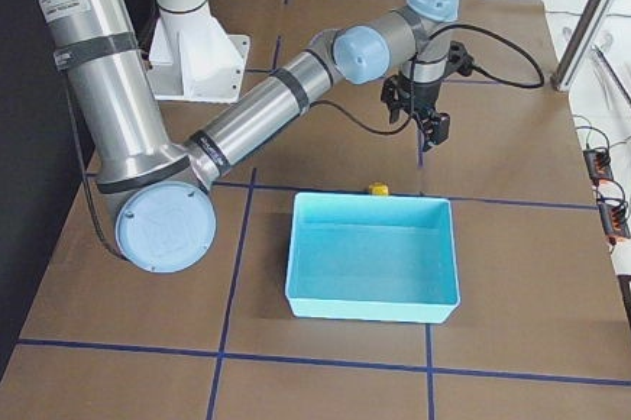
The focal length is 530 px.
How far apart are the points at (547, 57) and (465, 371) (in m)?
0.969
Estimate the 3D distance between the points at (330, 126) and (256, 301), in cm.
50.5
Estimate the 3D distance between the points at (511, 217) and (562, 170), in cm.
20.0
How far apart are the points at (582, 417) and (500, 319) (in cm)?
21.8
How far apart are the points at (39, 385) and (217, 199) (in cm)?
50.9
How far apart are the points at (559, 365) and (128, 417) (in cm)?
80.2
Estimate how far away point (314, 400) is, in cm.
97.6
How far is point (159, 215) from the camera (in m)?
0.625
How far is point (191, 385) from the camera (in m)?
0.990
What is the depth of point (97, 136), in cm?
62.8
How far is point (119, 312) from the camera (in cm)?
107.3
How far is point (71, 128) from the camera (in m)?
0.627
